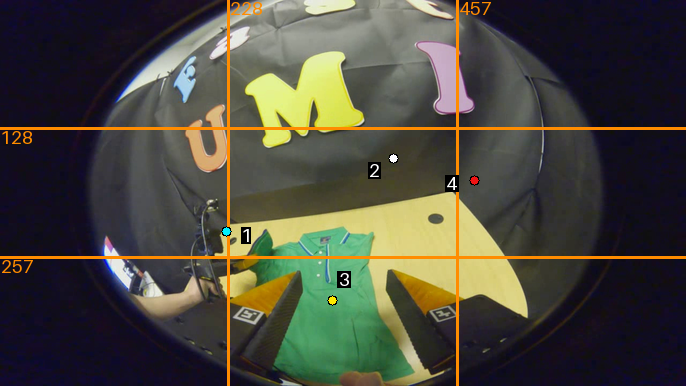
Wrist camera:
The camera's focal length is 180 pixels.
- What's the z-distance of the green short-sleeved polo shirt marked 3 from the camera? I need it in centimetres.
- 34.6 cm
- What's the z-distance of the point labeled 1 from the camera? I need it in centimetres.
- 71.2 cm
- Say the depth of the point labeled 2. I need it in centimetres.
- 51.7 cm
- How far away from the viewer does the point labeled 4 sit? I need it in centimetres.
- 52.5 cm
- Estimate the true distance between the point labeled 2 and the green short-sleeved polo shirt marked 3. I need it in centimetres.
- 49.2 cm
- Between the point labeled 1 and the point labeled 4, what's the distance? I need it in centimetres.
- 115.7 cm
